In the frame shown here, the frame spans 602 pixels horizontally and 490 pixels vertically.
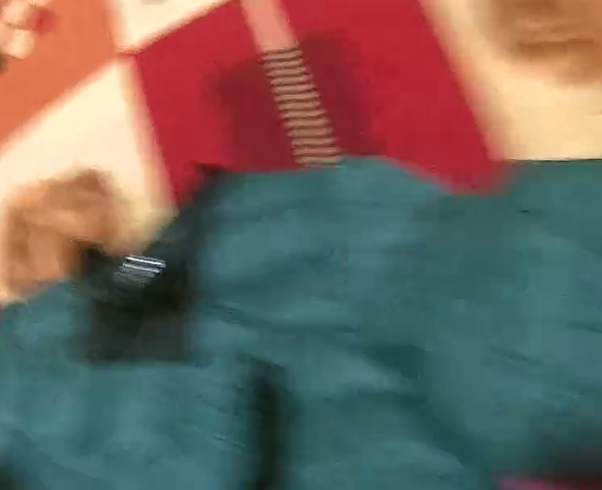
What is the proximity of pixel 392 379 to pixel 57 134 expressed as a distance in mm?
412

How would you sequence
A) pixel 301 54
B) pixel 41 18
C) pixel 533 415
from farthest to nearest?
pixel 41 18, pixel 301 54, pixel 533 415

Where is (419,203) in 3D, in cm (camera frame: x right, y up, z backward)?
(7.5, 2.8, -31.7)

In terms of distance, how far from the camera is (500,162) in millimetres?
336

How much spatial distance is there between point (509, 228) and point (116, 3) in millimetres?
434

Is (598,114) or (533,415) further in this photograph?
(598,114)

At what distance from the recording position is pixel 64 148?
1.500 feet

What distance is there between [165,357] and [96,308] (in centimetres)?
9.2

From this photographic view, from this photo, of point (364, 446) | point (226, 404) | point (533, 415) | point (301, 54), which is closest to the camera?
point (533, 415)

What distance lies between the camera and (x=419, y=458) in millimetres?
224

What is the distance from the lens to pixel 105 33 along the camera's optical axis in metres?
0.445

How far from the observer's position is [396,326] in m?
0.258

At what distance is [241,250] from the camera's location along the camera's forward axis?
1.135 feet

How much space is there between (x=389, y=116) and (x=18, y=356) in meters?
0.367

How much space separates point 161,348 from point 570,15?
1.267 ft

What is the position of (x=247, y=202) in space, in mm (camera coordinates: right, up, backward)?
(-38, 32, -360)

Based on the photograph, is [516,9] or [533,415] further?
[516,9]

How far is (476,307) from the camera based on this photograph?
22.1 cm

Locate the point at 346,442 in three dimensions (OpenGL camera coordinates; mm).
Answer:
(24, -103, -246)

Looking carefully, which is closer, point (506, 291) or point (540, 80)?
point (506, 291)

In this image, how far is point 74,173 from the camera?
45.1 cm

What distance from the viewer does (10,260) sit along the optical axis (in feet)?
1.583

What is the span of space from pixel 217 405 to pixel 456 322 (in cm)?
15.8
